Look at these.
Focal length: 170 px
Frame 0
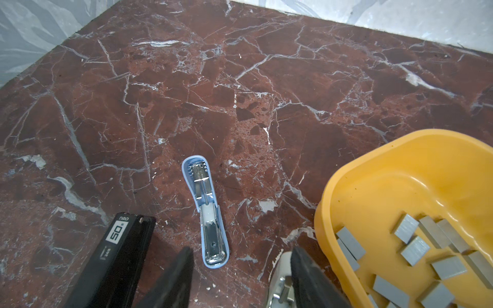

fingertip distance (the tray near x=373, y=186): 19.0 centimetres.
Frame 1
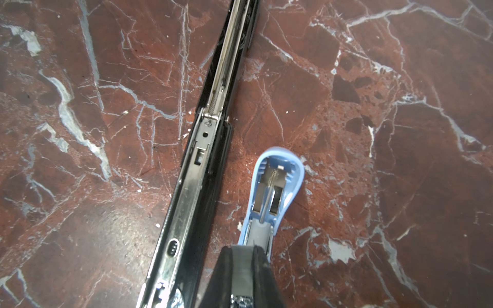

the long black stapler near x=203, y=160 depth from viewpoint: 12.2 centimetres.
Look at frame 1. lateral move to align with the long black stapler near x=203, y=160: Left 2.4 centimetres.
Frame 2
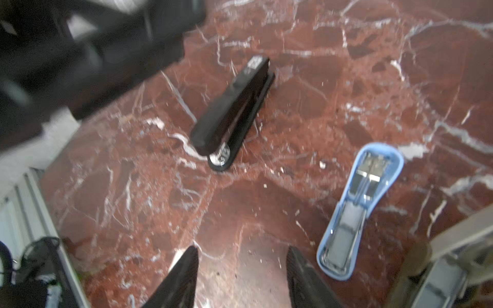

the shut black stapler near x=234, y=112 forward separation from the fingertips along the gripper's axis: 13.6 centimetres.
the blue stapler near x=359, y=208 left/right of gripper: Right.
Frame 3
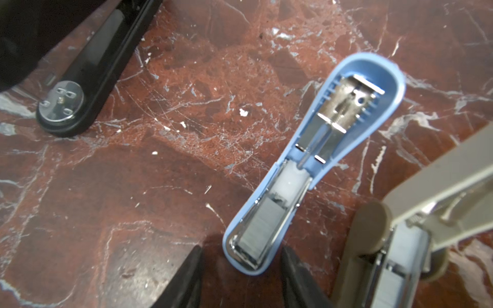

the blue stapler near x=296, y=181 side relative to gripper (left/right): Right.
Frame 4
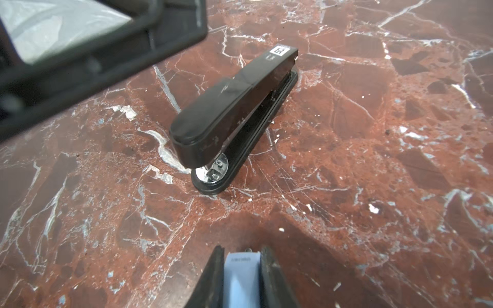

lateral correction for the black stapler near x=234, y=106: Left 0.2 centimetres.
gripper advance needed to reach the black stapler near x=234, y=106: 5.2 centimetres.
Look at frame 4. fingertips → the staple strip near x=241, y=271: 1.1 centimetres.
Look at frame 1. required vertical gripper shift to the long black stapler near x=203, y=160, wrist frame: Up 3.0 centimetres.
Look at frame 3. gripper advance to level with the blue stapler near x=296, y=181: 1.6 centimetres.
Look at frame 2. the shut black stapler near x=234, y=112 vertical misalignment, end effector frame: Up 3.9 centimetres.
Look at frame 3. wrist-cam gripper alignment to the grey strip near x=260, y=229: Right 1.1 centimetres, up 1.6 centimetres.
